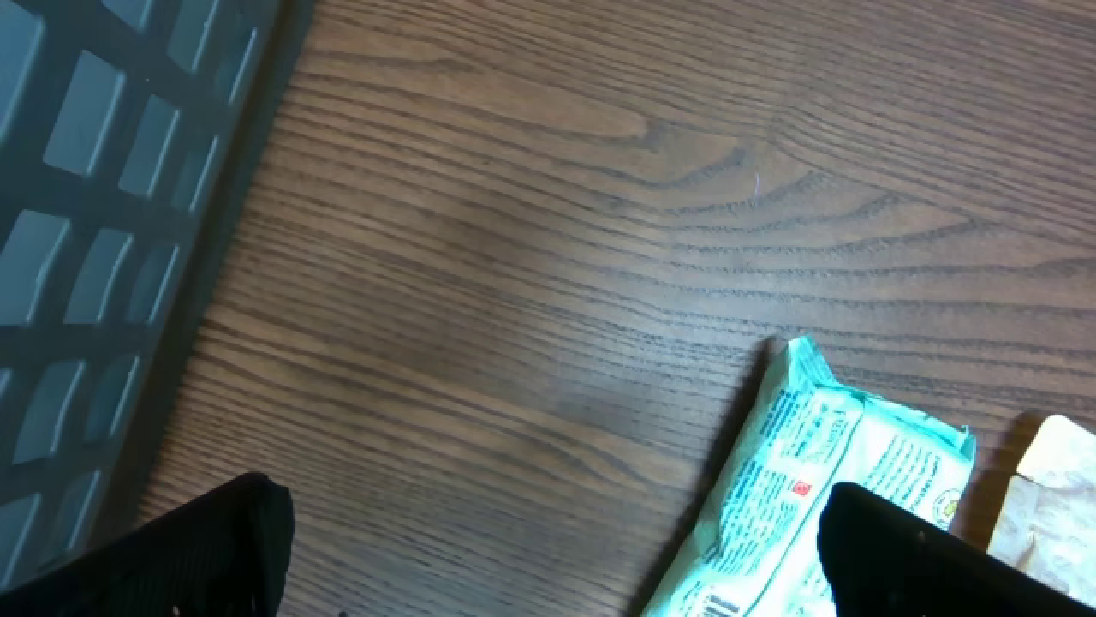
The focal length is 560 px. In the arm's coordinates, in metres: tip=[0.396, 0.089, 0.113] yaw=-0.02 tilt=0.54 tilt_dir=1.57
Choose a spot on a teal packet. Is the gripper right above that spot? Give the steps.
Teal packet: at (827, 436)
Going straight down, the gripper lands at: (551, 423)
Offset right in the image ≈ 0.091 m
Offset up in the image ≈ 0.000 m
Image right, in the arm's axes = (cos(yaw), sin(yaw)) = (cos(-0.02), sin(-0.02)) = (1.000, -0.020)
Image up, in the arm's axes = (-sin(yaw), cos(yaw)) = (0.020, 1.000)
Move = offset right × image right + offset up × image up = 0.091 × (1.000, -0.020) + 0.000 × (0.020, 1.000) = (0.091, -0.002) m
Target = tip + move = (0.396, 0.089) + (0.091, -0.002) = (0.487, 0.087) m
Distance to move = √(0.091² + (-0.002)²) = 0.091 m
Lined up (within 0.02 m)? 0.091 ≥ 0.02, so no
